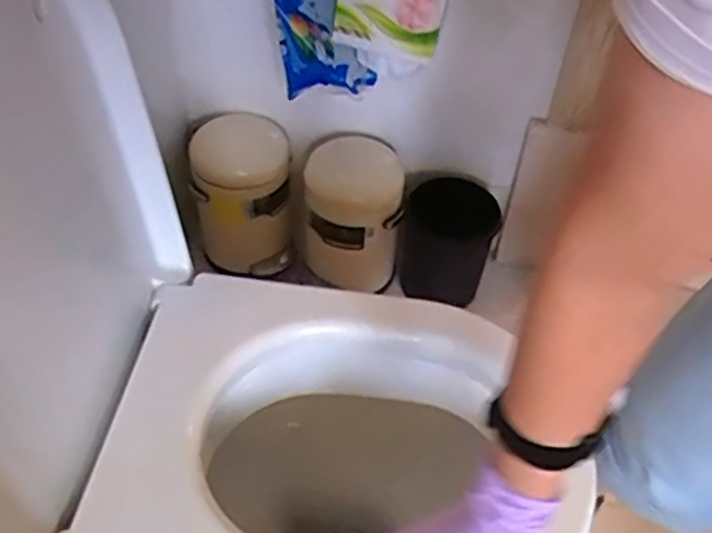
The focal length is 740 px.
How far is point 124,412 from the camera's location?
2.157 ft

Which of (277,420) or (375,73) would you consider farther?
(375,73)

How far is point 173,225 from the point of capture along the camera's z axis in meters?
0.77

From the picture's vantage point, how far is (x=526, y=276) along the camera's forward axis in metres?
1.34

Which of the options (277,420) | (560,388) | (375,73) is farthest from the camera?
(375,73)

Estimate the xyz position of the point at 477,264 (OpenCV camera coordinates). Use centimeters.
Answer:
(21.6, -0.3, 131.5)

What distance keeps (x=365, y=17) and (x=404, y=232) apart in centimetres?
38.8

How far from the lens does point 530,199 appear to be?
1316mm

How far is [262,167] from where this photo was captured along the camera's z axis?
1.30 m

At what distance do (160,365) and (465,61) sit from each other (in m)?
0.84

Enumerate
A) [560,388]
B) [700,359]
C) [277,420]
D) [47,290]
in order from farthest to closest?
[277,420] > [47,290] > [700,359] > [560,388]

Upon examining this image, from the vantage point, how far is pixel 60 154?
0.62 m

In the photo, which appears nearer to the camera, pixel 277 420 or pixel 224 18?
pixel 277 420

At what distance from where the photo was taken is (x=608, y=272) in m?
0.36

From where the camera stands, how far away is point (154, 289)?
766 millimetres

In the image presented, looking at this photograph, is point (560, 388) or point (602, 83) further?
point (602, 83)

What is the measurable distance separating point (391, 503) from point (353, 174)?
1.868 feet

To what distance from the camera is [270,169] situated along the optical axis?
1301 mm

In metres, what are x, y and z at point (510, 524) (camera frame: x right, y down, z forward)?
(0.103, 0.172, 0.489)

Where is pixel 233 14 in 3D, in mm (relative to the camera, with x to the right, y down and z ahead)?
(-208, -429, 1274)

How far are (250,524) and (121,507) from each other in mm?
161

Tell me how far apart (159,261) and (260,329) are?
0.14 metres

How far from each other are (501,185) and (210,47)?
22.45 inches
